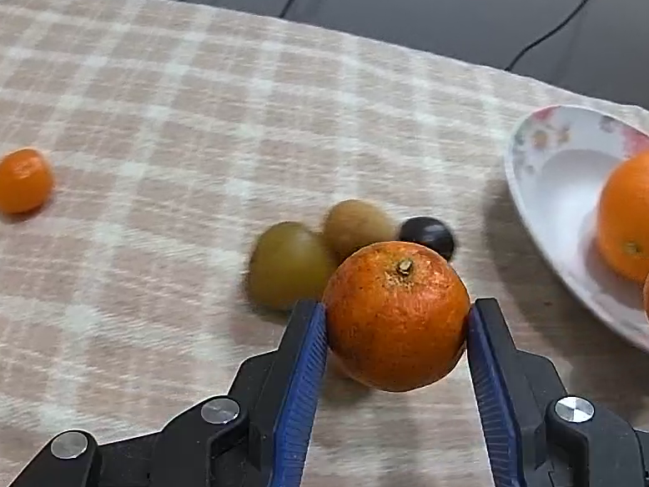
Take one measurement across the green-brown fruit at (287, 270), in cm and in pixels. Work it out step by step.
Real size ≈ 3.2 cm
Opposite edges: (267, 308), (309, 230)
Size in the image = √((309 - 267)² + (308 - 230)²) = 89 px
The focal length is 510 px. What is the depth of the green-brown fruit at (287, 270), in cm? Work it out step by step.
Distance from the camera = focal length · real size / size in the image = 510 · 3.2 / 89 = 18.3 cm
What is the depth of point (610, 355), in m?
0.21
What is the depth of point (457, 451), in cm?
16.1
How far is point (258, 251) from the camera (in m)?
0.17
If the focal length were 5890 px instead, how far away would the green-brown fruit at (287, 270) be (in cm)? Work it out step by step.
Distance from the camera = focal length · real size / size in the image = 5890 · 3.2 / 89 = 211.8 cm
